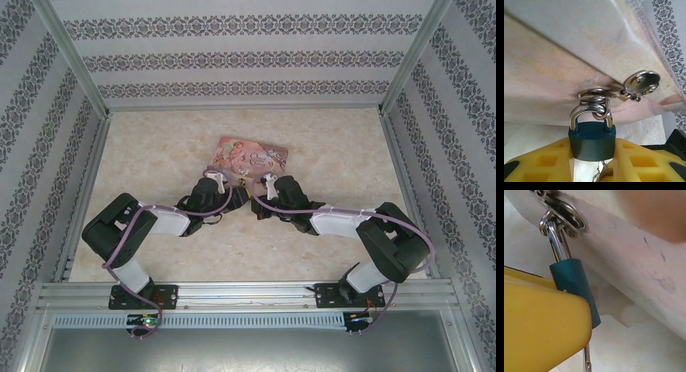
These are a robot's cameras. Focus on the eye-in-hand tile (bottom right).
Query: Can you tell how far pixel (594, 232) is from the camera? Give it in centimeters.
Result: 9.4 cm
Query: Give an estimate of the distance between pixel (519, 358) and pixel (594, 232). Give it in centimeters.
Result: 5.2 cm
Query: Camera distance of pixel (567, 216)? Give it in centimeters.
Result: 9.2 cm
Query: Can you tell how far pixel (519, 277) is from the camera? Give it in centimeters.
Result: 10.7 cm
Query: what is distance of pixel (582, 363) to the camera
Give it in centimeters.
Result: 16.8 cm
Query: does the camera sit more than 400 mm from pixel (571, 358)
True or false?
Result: false
